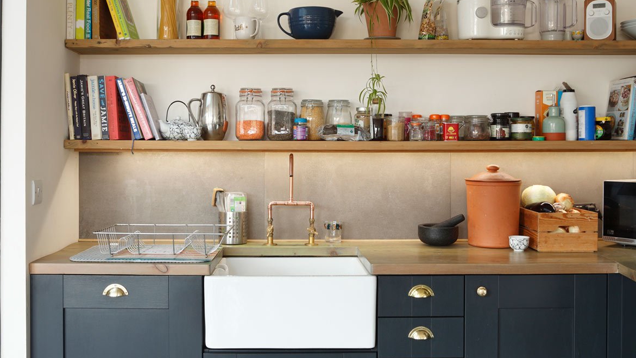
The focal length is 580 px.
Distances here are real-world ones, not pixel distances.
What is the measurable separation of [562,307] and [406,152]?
1.01 meters

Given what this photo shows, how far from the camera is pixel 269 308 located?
87.9 inches

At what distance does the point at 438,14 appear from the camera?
8.86 ft

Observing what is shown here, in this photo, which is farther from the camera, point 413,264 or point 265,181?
point 265,181

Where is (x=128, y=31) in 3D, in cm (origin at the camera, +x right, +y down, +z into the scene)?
(-87, -68, 266)

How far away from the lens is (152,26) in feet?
9.30

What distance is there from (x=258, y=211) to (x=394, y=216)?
2.20 feet

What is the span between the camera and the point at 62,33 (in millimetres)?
2613

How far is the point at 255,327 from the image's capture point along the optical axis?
7.32 ft

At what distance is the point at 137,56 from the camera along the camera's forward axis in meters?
2.84

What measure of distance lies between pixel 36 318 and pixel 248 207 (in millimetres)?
1026

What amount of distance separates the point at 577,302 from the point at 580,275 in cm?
10

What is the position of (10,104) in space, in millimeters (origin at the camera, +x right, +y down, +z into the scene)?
(-1192, -292, 2273)

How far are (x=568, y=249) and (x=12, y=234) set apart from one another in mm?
2275

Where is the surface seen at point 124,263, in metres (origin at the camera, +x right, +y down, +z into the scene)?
(-0.75, 0.33, 2.27)

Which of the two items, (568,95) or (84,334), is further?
(568,95)

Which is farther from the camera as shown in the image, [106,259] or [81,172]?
[81,172]

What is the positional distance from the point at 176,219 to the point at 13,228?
0.76m

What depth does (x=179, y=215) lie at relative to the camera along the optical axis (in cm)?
287

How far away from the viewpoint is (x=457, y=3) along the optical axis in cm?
275

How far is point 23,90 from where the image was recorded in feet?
7.44
